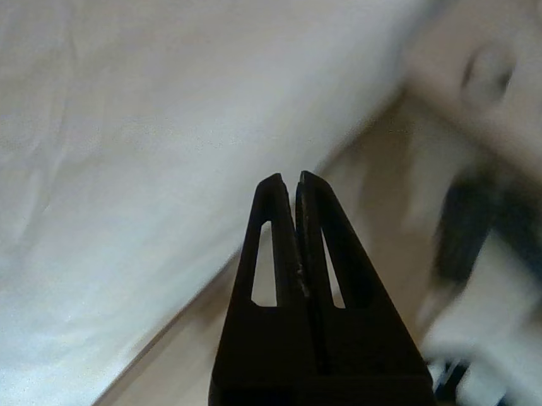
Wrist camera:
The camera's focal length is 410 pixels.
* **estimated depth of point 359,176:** 104.0 cm
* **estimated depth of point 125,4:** 69.3 cm
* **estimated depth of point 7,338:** 61.1 cm
